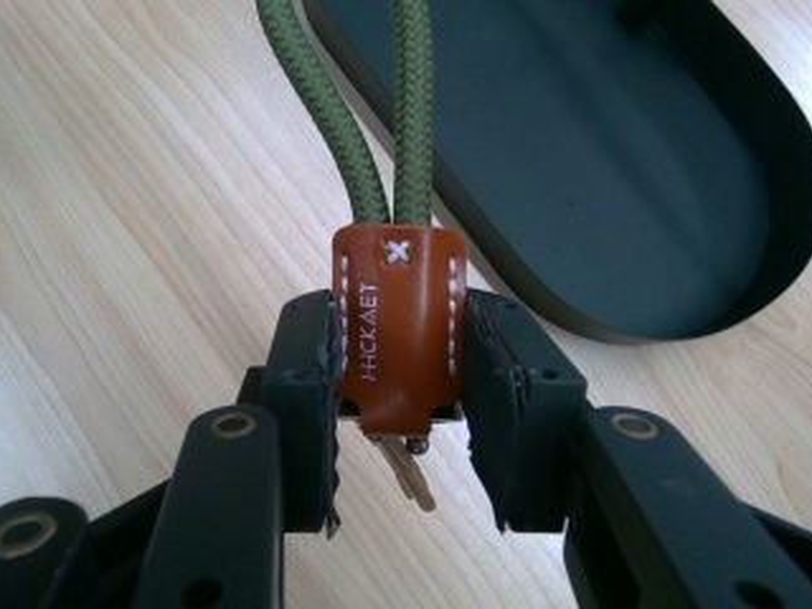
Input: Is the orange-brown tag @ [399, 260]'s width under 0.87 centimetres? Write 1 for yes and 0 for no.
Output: 0
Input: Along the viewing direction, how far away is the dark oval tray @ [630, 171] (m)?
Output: It's 0.272 metres away.
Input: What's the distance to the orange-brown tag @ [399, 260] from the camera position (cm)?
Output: It's roughly 9.3 centimetres from the lens.
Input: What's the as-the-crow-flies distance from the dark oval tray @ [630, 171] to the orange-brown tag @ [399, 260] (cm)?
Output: I get 22.9 centimetres.
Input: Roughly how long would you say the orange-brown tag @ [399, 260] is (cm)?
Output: About 3.6 centimetres.
